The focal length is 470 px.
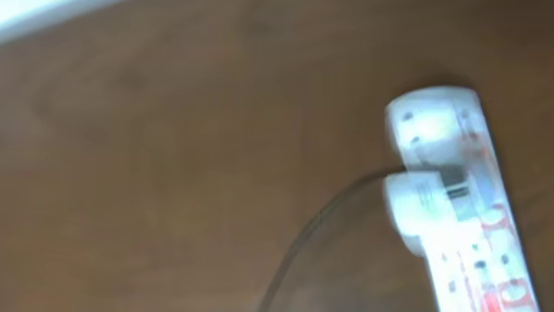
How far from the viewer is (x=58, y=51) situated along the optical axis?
0.51m

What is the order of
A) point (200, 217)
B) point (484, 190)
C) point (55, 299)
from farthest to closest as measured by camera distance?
point (55, 299)
point (200, 217)
point (484, 190)

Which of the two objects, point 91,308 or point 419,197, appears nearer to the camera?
point 419,197

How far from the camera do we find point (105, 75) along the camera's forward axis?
19.02 inches

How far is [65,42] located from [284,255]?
32.7 cm

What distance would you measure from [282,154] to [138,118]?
0.500ft

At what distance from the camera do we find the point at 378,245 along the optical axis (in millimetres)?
370

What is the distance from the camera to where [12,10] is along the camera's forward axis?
20.53 inches

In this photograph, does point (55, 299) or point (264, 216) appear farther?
point (55, 299)

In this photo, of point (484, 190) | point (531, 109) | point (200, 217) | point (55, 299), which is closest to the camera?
point (484, 190)

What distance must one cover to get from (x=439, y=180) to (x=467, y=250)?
0.201 ft

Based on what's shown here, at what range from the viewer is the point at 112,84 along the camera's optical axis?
0.48 metres

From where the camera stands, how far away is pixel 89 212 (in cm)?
45.9

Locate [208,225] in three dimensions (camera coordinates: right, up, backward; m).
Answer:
(-0.061, -0.062, -0.418)

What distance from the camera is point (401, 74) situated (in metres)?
0.39

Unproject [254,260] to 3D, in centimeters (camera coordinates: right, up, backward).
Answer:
(-1.9, -9.1, -39.9)

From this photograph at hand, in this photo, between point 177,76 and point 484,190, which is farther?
point 177,76

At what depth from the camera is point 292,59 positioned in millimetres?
424

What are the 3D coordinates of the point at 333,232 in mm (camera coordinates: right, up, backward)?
(47, -63, -383)

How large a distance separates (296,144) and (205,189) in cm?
9.3

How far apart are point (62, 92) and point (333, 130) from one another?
0.953ft

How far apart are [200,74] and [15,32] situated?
0.780 ft

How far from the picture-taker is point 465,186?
0.31 meters
